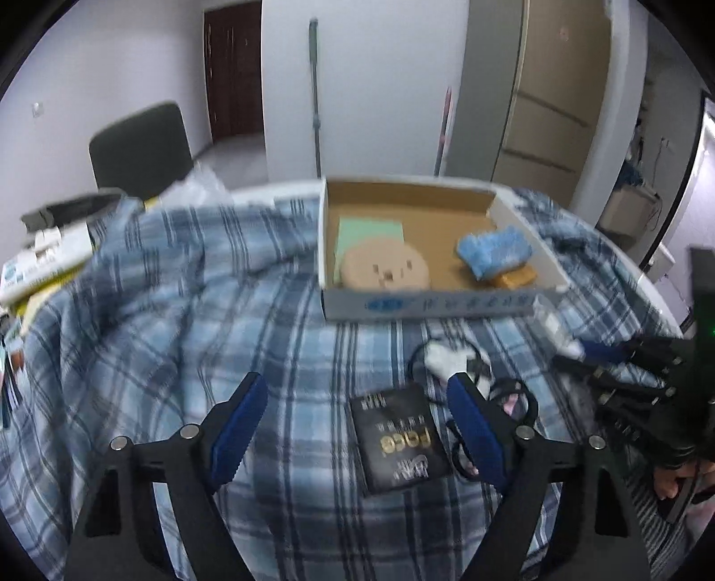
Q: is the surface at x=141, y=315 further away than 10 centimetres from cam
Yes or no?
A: Yes
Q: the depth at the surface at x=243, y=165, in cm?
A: 240 centimetres
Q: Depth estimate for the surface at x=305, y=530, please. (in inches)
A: 4 inches
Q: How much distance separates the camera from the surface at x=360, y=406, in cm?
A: 15 centimetres
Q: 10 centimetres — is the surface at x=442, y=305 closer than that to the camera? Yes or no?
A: No
